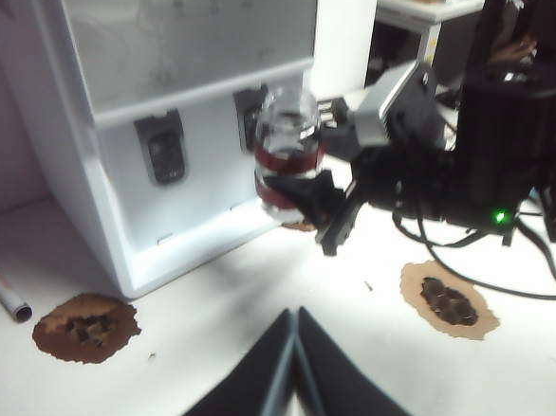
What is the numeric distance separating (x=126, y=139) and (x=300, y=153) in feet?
0.54

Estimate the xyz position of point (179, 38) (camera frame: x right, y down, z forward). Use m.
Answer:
(-0.077, -0.134, 0.346)

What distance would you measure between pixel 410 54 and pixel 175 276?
4.086 feet

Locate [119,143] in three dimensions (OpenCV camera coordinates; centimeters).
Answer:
(-14.6, -5.9, 40.4)

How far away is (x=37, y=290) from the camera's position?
20.04 inches

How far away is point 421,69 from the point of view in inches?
11.27

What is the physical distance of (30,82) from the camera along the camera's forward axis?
0.42 metres

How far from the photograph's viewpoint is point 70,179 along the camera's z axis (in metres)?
0.46

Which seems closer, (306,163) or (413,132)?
(413,132)

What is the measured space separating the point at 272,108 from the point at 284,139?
1.10 inches

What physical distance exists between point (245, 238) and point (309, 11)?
0.902 ft

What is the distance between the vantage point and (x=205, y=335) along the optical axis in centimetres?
45.3

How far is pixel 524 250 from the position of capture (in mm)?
551

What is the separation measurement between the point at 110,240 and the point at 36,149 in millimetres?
242

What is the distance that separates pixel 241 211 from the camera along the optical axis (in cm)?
57.6

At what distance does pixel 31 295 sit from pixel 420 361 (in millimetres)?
436

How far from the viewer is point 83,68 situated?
31.7 centimetres

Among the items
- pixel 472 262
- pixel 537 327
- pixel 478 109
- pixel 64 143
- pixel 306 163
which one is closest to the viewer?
pixel 478 109

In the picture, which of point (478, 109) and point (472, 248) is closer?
point (478, 109)

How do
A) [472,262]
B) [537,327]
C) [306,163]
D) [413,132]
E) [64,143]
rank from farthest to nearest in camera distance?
[472,262] → [537,327] → [64,143] → [306,163] → [413,132]

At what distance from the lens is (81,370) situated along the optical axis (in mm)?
428

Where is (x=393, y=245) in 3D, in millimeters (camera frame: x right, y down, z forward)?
(150, 49, 553)

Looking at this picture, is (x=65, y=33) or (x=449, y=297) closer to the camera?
(x=65, y=33)
